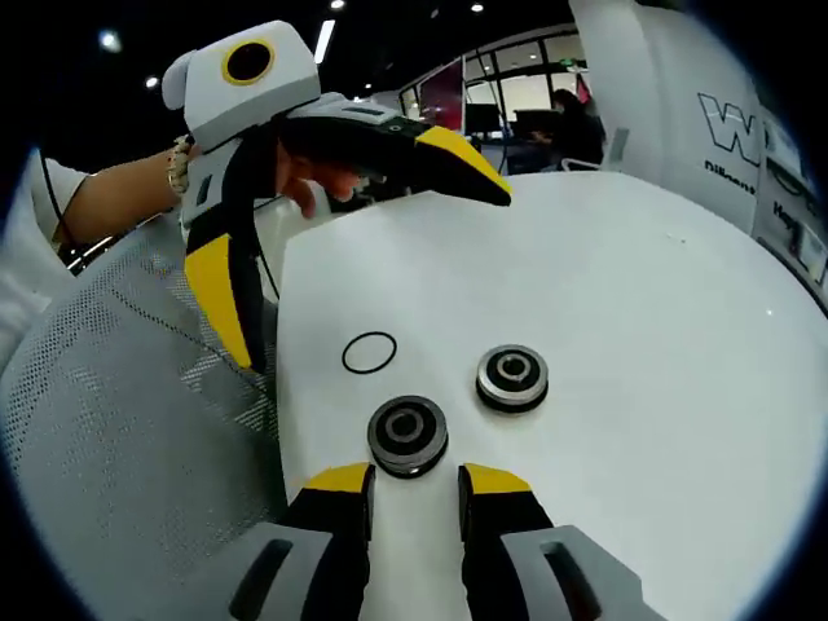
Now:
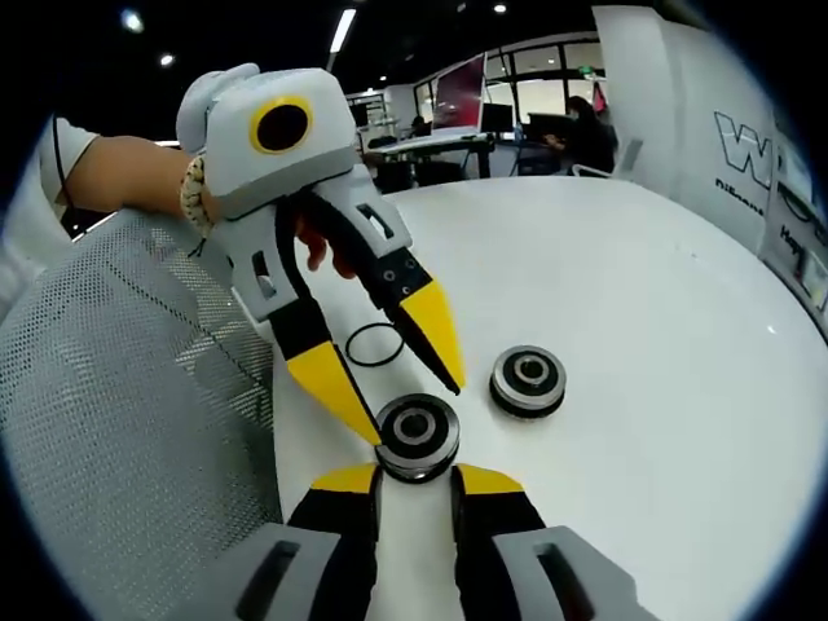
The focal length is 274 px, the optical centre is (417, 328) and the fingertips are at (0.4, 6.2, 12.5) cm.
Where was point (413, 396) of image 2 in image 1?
[403, 398]
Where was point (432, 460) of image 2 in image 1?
[422, 456]
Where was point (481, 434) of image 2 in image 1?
[468, 429]
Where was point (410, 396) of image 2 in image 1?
[400, 398]
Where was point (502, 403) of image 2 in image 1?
[487, 399]
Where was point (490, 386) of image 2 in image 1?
[476, 384]
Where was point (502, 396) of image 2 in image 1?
[486, 393]
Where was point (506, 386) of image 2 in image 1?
[490, 384]
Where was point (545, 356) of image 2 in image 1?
[527, 353]
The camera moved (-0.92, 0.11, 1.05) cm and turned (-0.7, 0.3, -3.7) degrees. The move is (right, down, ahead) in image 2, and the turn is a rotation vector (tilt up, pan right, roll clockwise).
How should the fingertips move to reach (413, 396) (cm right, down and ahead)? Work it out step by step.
Same point in image 1: (403, 398)
Lens distortion: small
Without the rotation = (403, 398) rotated by (0.7, -0.3, 3.7) degrees = (397, 393)
Disparity in x = 397 - 413 = -16 px
Pixels from centre = 397 - 417 = -20 px
Depth = (focal length × move right - pixels from centre × move ahead) / disparity = (274 × (-0.92) - (-20) × 1.05) / (-16) = (-252.08 - (-21)) / (-16) = -231.08 / (-16) = 14.4 cm
Right of the camera = (x - centre x) × depth / focal length = (413 - 417) × 14.4 / 274 = -0.2 cm
Down from the camera = (y - centre y) × depth / focal length = (396 - 328) × 14.4 / 274 = 3.6 cm
Offset = (right, down, depth) - fingertips = (-0.2, 3.6, 14.4) - (0.4, 6.2, 12.5) = (-0.6, -2.6, 1.9) cm
Between the fingers? no
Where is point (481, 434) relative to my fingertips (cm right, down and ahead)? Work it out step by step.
Same point in image 1: (468, 429)
Lens distortion: too large to triangulate
Depth ≈ 13.3 cm
Right of the camera ≈ 3.4 cm
Down from the camera ≈ 5.5 cm
Offset = (right, down, depth) - fingertips = (3.4, 5.5, 13.3) - (0.4, 6.2, 12.5) = (3.0, -0.7, 0.8) cm
Between the fingers? maybe
